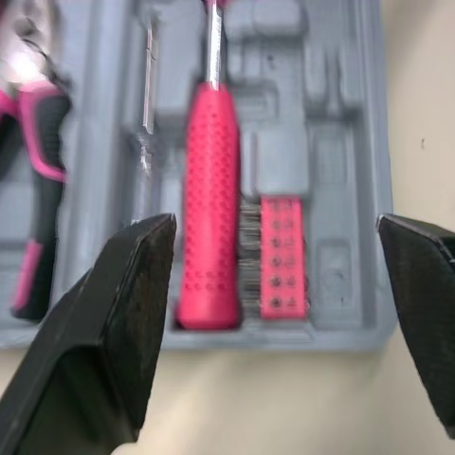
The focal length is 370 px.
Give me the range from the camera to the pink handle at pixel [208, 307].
It's roughly 5.4 in from the lens.

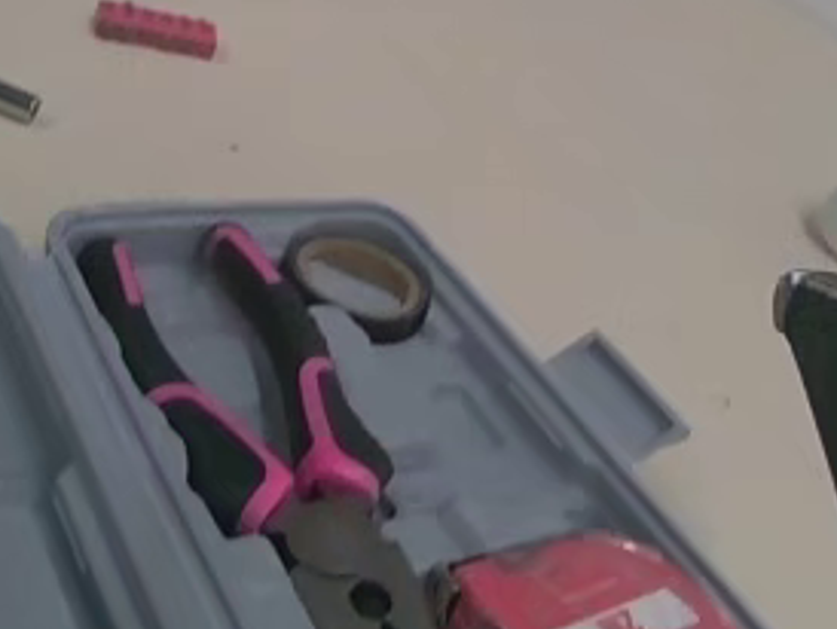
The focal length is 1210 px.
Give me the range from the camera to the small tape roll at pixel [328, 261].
It's roughly 14.1 in from the lens.

